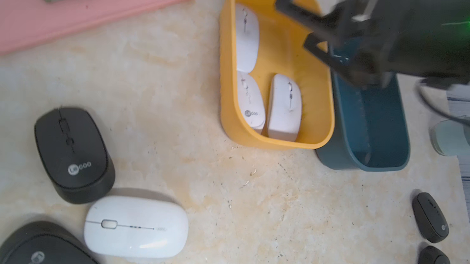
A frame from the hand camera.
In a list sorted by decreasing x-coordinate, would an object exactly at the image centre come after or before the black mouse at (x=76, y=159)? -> before
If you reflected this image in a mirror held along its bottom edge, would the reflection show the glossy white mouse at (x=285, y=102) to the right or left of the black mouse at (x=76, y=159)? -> right
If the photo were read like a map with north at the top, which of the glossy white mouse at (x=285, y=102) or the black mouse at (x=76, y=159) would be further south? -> the black mouse
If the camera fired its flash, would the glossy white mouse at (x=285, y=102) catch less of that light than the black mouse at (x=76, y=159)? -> yes
